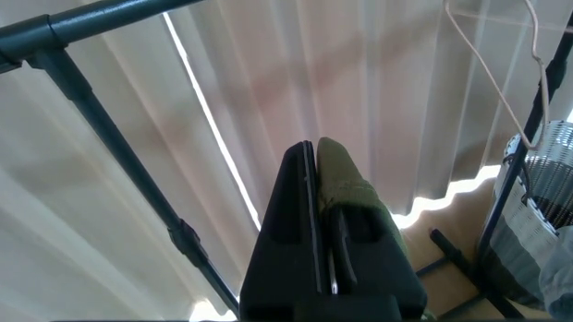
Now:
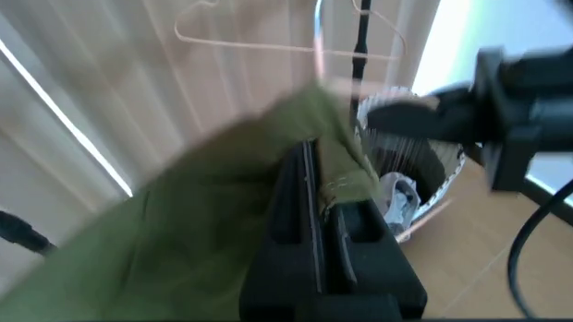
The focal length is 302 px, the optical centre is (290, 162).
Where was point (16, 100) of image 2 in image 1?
[185, 117]
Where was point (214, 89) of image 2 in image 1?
[354, 118]
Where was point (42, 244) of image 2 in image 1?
[204, 260]
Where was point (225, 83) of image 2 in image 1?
[365, 111]
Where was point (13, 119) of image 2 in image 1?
[178, 136]
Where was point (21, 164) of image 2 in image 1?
[172, 180]
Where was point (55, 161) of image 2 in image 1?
[199, 179]
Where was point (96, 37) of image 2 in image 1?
[261, 59]
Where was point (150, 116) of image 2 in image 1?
[289, 141]
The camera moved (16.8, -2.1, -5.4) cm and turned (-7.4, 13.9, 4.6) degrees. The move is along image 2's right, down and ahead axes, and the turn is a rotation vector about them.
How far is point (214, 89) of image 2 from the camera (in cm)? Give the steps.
Match in image 1: (354, 118)
Lens distortion: small
Without the rotation = (354, 118) rotated by (7.4, -13.9, -4.6) degrees = (275, 76)
Disparity in x = 275 - 214 = 61 px
Pixels from centre = 275 - 290 = -15 px
Depth = (focal length * move right - pixels from centre * move ahead) / disparity = (302 * 16.8 - (-15) * (-5.4)) / 61 = (5073.6 - 81) / 61 = 4992.6 / 61 = 81.8 cm
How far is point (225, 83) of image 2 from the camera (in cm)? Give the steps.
Match in image 1: (365, 111)
Lens distortion: small
Without the rotation = (365, 111) rotated by (7.4, -13.9, -4.6) degrees = (285, 69)
Disparity in x = 285 - 225 = 60 px
Pixels from centre = 285 - 290 = -5 px
Depth = (focal length * move right - pixels from centre * move ahead) / disparity = (302 * 16.8 - (-5) * (-5.4)) / 60 = (5073.6 - 27) / 60 = 5046.6 / 60 = 84.1 cm
